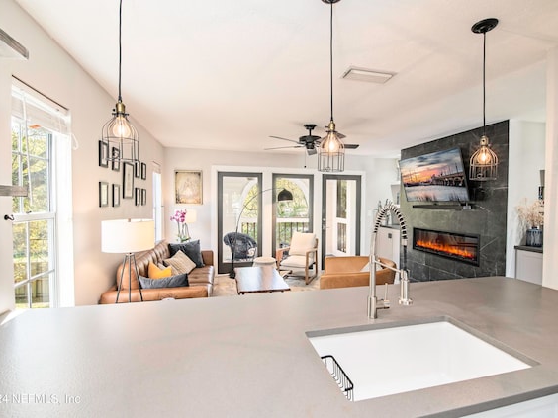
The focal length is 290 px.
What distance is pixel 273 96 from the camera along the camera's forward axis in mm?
2863

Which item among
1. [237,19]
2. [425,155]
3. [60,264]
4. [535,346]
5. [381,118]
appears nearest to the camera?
[535,346]

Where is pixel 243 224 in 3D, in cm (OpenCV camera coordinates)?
(-71, 32, 605)

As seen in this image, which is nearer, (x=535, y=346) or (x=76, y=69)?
(x=535, y=346)

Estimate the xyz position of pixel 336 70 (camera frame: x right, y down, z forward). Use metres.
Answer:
(0.45, -1.08, 2.28)

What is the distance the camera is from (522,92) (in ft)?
8.70

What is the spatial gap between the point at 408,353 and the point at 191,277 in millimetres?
3306

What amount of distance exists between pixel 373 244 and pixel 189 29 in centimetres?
163

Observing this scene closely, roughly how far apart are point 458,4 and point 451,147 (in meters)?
3.37

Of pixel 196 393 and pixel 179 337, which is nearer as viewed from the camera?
pixel 196 393

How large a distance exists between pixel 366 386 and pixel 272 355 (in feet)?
1.91

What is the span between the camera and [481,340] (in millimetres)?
1167

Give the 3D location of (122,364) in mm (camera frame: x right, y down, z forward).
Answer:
(-496, 493, 950)

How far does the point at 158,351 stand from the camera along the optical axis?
3.37ft

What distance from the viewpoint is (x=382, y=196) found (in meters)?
6.61

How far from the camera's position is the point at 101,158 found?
8.84 ft

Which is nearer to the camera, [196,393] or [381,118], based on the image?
[196,393]

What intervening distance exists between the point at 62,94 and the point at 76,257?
119cm

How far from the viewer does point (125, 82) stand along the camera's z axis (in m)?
2.59

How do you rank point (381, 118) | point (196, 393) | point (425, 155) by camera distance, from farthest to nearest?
point (425, 155) > point (381, 118) > point (196, 393)

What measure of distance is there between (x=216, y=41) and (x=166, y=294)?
205cm

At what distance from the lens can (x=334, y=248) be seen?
6515 mm

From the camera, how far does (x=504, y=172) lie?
3.61 meters
